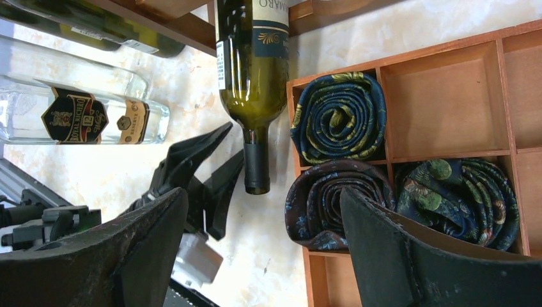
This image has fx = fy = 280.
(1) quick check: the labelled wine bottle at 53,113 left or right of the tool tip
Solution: Left
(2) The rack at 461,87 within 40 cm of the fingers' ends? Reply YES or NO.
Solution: YES
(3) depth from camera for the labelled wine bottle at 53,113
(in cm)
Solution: 28.9 cm
